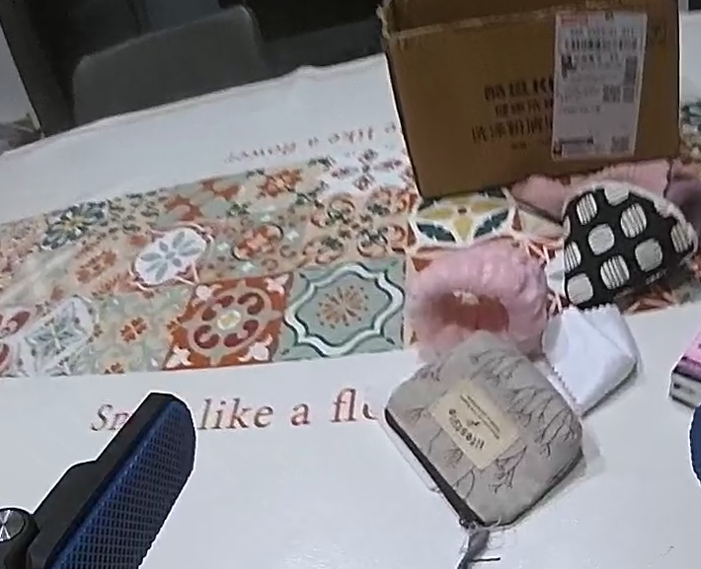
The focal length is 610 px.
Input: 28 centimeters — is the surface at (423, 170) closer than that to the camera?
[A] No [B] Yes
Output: [A] No
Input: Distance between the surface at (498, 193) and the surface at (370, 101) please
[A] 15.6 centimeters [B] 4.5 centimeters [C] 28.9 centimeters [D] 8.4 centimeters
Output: [C] 28.9 centimeters
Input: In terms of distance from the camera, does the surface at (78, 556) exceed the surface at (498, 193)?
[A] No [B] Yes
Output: [A] No
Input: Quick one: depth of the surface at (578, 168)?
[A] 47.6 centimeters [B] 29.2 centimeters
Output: [A] 47.6 centimeters
